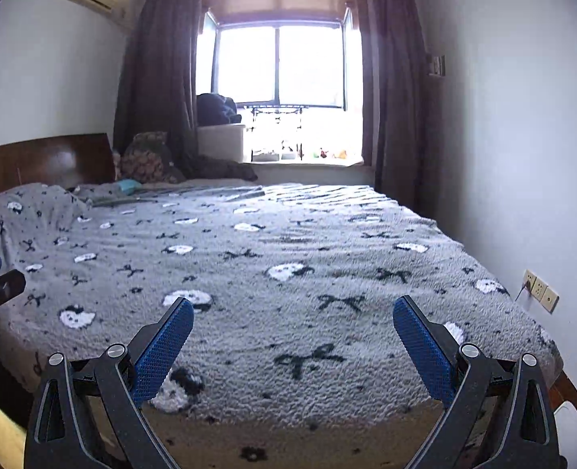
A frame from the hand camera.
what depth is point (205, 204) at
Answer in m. About 1.073 m from the camera.
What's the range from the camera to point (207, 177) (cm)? It's 179.5 cm away.
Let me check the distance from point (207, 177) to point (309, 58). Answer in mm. Straight line: 1741 mm.
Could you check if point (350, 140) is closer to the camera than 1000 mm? no
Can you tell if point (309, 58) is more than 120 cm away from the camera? yes
